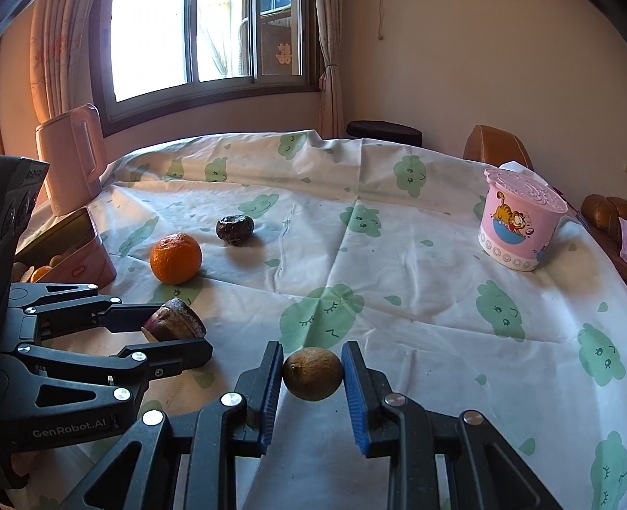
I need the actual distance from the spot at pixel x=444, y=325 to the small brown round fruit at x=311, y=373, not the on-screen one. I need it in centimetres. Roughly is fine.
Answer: Around 12 cm
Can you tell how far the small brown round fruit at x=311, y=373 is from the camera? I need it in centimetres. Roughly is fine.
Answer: Around 10 cm
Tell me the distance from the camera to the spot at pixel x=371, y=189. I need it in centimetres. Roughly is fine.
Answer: Around 33 cm
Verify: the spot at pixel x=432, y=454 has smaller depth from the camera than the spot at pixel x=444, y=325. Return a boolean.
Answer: True
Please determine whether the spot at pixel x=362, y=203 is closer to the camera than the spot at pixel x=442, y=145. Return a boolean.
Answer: True
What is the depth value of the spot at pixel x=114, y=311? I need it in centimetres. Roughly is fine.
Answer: Around 12 cm
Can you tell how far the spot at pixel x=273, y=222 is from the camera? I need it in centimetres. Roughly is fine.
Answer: Around 28 cm
